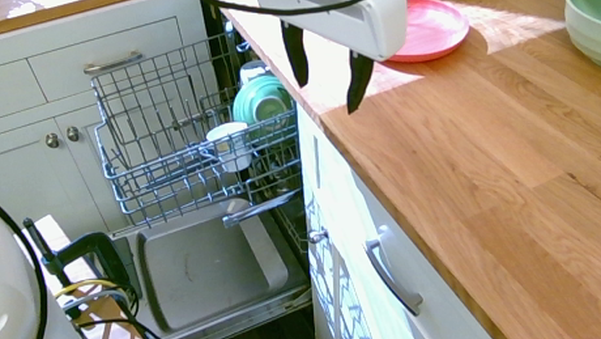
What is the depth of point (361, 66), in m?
0.571
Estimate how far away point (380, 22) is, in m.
0.501
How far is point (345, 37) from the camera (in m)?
0.554
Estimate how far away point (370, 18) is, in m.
0.514
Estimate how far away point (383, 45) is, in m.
0.517
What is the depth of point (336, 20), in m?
0.552
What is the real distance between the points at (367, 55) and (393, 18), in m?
0.067
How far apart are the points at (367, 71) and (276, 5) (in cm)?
13.7
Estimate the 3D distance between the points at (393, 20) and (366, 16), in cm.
2.8
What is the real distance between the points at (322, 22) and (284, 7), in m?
0.061
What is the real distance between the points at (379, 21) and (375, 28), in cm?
1.2
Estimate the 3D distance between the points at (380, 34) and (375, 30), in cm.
0.8
